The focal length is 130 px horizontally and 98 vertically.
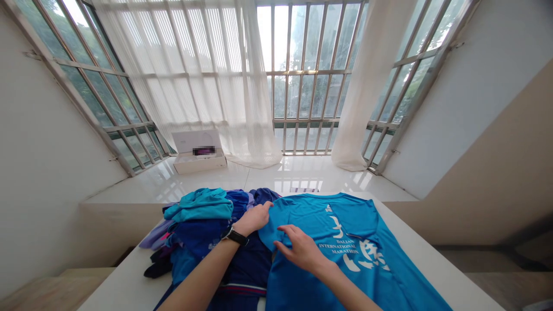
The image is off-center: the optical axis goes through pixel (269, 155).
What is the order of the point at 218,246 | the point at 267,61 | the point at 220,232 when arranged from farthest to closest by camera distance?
the point at 267,61 → the point at 220,232 → the point at 218,246

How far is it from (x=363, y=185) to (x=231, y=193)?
1.114 m

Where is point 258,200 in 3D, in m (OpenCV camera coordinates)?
(-0.047, 0.267, 0.596)

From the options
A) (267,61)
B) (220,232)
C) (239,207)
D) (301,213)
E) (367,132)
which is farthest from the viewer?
(367,132)

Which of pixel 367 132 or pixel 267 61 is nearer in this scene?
pixel 267 61

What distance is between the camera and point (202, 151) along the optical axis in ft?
3.450

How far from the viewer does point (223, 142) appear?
4.008ft

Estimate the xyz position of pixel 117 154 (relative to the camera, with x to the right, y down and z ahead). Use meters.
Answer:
(-1.042, -0.007, 0.915)

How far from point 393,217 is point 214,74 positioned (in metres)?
1.407

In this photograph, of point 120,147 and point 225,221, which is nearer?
point 225,221

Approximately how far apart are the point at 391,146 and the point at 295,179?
91.6 centimetres

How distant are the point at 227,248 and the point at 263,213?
0.130m

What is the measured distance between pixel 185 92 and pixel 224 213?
1.123m

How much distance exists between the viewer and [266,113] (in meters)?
1.018

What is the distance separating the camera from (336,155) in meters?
1.097

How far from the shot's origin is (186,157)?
109.0cm

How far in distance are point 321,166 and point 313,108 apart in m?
0.722

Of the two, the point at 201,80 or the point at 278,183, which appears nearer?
the point at 201,80

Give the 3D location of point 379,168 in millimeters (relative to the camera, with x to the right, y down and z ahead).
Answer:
(756, 121, 913)

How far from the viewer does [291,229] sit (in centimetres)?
37.8

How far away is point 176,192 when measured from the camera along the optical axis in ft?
5.267

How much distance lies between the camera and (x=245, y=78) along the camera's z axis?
34.98 inches

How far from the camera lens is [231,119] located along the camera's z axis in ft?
3.509
